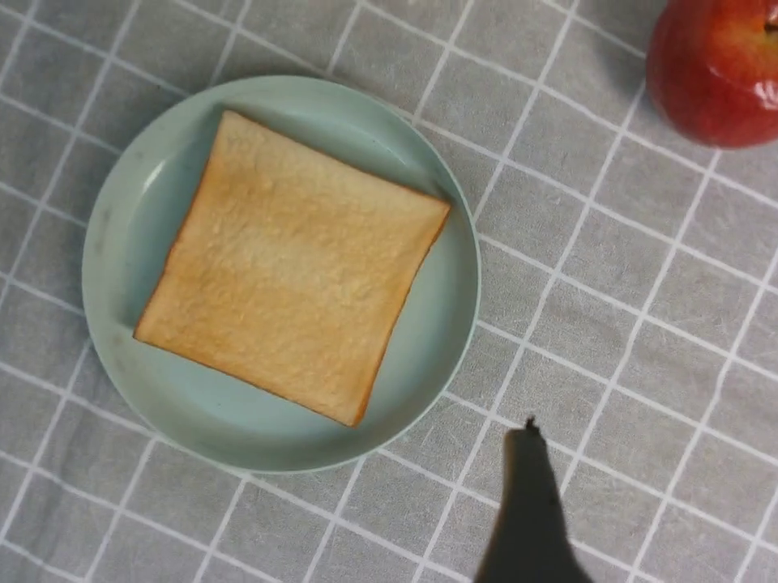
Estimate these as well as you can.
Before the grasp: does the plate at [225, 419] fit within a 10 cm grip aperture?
no
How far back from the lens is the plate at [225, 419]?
~14.2 in
